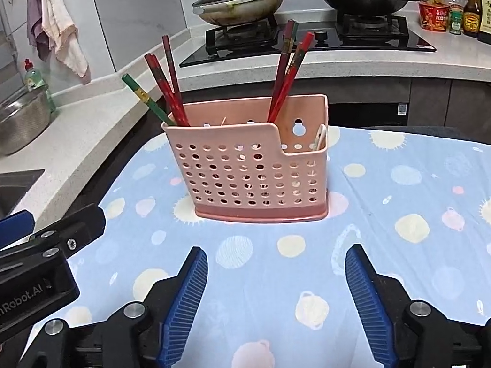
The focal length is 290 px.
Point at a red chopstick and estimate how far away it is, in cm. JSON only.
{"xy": [288, 35], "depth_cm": 28.3}
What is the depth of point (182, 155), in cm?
33.8
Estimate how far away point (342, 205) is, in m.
0.384
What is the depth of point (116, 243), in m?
0.374
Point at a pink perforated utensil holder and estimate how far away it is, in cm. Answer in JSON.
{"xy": [249, 169], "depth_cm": 32.7}
